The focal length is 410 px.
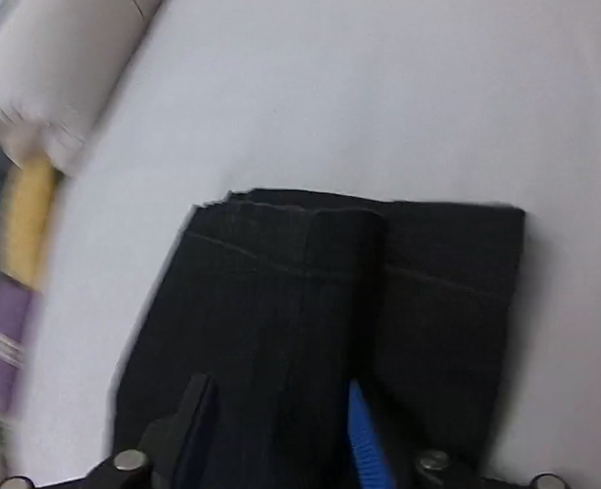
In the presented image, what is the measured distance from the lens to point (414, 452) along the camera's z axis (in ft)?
0.261

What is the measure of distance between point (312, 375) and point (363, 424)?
31mm

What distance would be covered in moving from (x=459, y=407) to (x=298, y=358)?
0.175ft

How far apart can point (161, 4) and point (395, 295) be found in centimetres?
96.1

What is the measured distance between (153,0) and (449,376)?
0.991 m

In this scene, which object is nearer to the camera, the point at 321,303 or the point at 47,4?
the point at 321,303

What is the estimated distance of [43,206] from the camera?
39.28 inches

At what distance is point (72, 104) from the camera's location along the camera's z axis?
0.706m

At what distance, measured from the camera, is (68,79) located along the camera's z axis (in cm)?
68.6

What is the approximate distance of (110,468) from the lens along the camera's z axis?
67 mm

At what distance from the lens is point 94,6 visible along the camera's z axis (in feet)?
2.260

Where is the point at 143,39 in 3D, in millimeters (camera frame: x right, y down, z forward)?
(-345, -469, 793)

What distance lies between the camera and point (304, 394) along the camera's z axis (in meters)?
0.123

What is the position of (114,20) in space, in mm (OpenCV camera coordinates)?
(-391, -494, 724)

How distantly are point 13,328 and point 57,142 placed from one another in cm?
56.1

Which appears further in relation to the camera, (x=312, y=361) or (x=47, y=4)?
(x=47, y=4)

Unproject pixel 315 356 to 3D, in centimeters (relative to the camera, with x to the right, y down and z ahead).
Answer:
(0.5, 3.5, 12.6)

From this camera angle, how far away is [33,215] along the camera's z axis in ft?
3.237

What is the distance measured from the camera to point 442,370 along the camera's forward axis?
11.1 centimetres

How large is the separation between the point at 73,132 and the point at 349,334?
0.850 meters
